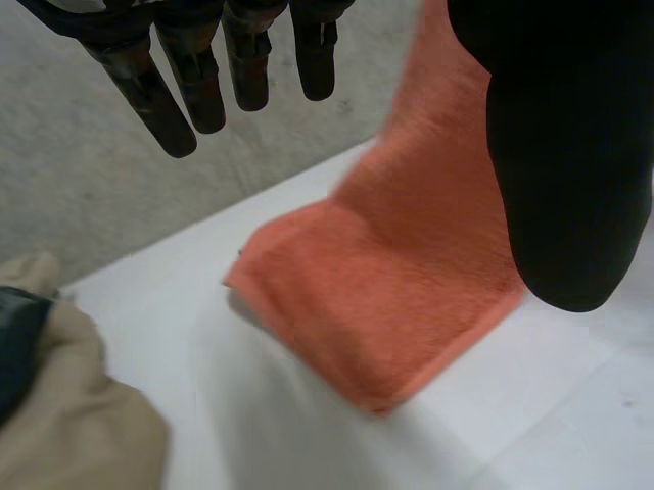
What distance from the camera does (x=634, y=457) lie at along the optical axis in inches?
7.48

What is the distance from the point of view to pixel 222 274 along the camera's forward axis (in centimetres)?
42.5

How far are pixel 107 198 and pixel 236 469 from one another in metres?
0.467

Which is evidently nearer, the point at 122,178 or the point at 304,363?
the point at 304,363

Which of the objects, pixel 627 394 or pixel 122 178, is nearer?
pixel 627 394

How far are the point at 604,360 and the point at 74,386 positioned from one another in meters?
0.332

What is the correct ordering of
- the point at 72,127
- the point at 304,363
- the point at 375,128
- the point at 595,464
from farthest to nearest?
the point at 375,128, the point at 72,127, the point at 304,363, the point at 595,464

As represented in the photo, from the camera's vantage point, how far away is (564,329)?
0.256m

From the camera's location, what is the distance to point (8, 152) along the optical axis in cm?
49.4

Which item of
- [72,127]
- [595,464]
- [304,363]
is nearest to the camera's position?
[595,464]

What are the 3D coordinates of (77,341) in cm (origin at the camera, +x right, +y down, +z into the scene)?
(-20.8, 7.7, 33.0)

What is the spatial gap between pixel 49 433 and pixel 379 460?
0.634ft

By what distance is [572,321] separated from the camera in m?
0.260

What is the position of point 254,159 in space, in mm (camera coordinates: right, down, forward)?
(-116, -141, 638)

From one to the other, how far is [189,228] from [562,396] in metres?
0.530

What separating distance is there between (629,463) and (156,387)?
286 mm

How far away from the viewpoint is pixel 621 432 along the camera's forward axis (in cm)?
20.0

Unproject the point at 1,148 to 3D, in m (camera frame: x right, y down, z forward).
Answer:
(-0.402, -0.123, 0.490)

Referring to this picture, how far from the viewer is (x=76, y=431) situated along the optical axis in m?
0.240

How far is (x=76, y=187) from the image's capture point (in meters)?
0.537

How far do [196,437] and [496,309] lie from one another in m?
0.210

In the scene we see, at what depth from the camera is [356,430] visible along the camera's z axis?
0.225 metres

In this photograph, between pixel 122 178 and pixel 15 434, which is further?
pixel 122 178
